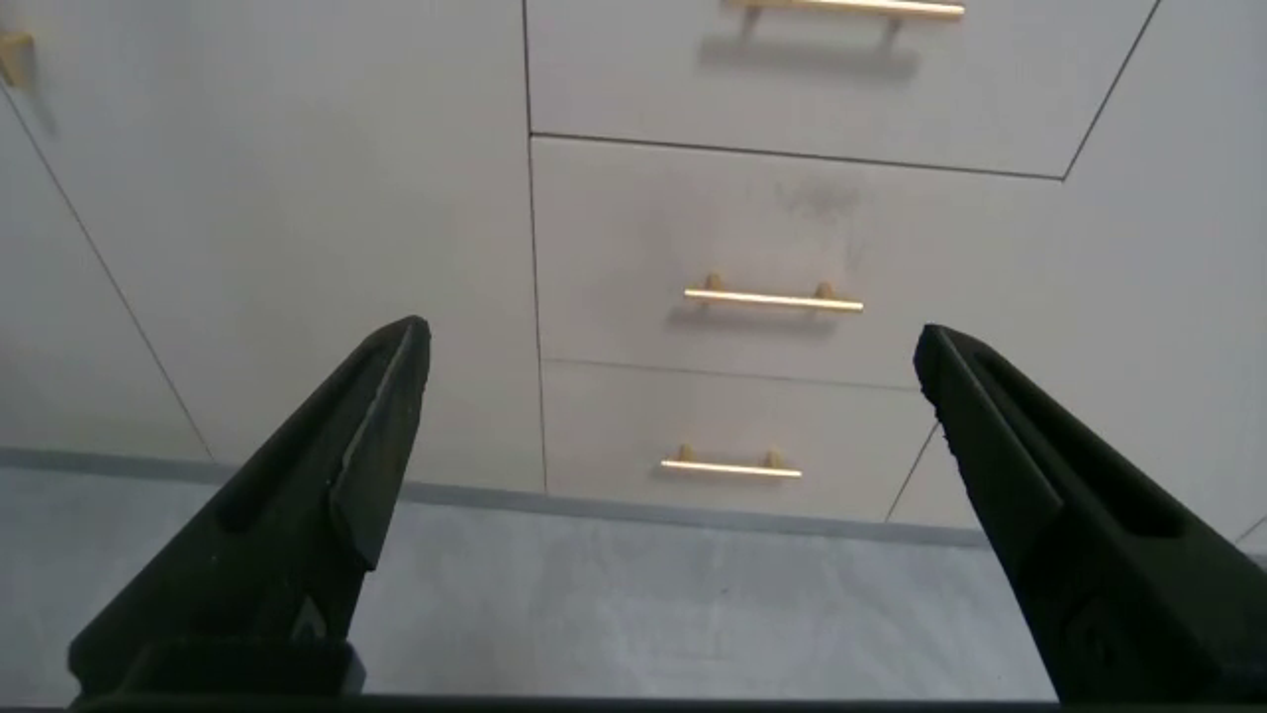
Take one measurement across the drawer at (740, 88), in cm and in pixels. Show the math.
True span ≈ 35.1 cm
Edge pixels: (531, 88), (1109, 88)
Apparent span = 1109 - 531 = 578 px
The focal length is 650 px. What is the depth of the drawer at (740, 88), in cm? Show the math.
Distance from the camera = focal length * true span / apparent span = 650 * 35.1 / 578 = 39.5 cm
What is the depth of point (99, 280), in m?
0.53
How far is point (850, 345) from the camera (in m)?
0.53
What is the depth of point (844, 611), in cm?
70.8
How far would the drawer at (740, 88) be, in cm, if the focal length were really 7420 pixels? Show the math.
Distance from the camera = focal length * true span / apparent span = 7420 * 35.1 / 578 = 450.6 cm
